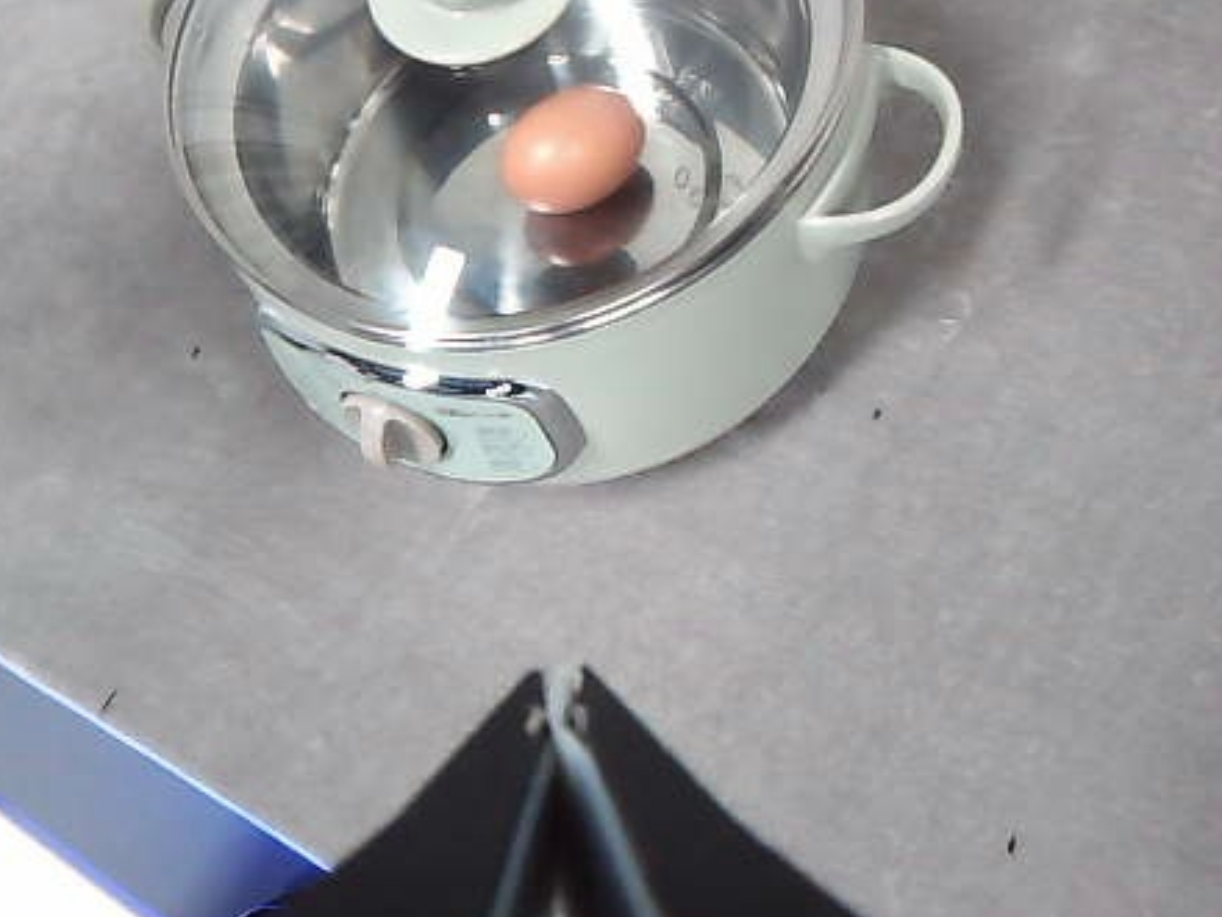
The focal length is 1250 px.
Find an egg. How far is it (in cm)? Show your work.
Position in the image: (573, 145)
Edge pixels: (507, 182), (639, 117)
Apparent span = √((639 − 507)² + (182 − 117)²) = 147 px
True span ≈ 5.7 cm
Depth = focal length × true span ÷ apparent span = 1250 × 5.7 ÷ 147 = 48.5 cm
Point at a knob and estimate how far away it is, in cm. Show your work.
Position in the image: (392, 434)
Edge pixels: (349, 420), (440, 454)
Apparent span = √((440 − 349)² + (454 − 420)²) = 97 px
True span ≈ 3.4 cm
Depth = focal length × true span ÷ apparent span = 1250 × 3.4 ÷ 97 = 43.8 cm
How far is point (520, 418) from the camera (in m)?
0.413
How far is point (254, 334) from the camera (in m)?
0.568
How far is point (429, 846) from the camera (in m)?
0.091
